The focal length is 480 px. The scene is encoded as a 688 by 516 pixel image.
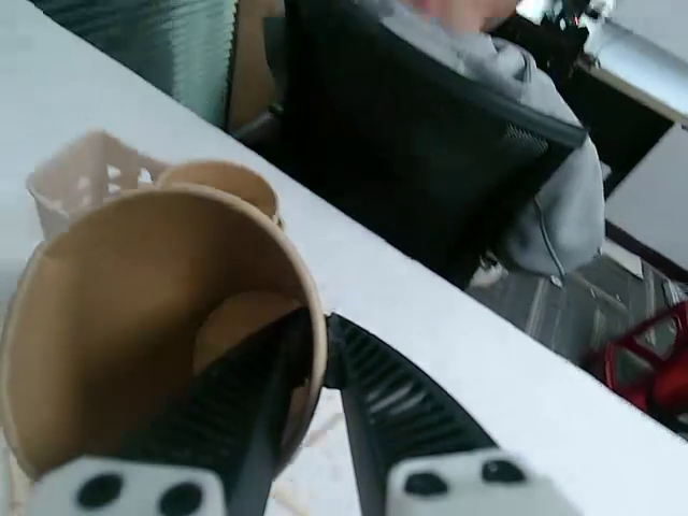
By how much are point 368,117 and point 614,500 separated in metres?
0.543

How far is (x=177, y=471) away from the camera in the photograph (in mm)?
76

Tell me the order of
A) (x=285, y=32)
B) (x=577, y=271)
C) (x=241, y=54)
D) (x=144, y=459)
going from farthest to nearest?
(x=577, y=271)
(x=241, y=54)
(x=285, y=32)
(x=144, y=459)

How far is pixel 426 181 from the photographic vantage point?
727 mm

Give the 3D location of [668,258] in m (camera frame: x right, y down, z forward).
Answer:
(1.300, 0.000, 2.019)

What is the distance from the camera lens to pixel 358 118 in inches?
28.04

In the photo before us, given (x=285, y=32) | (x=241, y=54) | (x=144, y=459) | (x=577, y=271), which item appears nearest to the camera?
(x=144, y=459)

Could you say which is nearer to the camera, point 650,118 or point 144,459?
point 144,459

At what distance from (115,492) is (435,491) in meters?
0.048

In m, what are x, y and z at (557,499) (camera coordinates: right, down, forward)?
(0.030, 0.036, 0.072)

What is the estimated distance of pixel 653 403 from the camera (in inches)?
51.66

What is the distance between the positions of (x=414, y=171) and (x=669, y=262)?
70.41 inches

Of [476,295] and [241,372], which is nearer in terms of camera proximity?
[241,372]

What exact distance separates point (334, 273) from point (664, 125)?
4.304ft

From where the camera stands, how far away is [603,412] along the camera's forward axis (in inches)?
20.23

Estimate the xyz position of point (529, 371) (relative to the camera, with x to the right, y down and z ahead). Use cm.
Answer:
(18.7, 12.1, 51.9)

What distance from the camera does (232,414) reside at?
92 mm

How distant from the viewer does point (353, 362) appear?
11.2 centimetres

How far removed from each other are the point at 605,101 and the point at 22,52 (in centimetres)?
142.7

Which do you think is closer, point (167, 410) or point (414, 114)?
point (167, 410)

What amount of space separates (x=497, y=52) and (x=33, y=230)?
56.2cm

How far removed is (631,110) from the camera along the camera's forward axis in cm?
140.7

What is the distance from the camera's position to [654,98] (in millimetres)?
1315
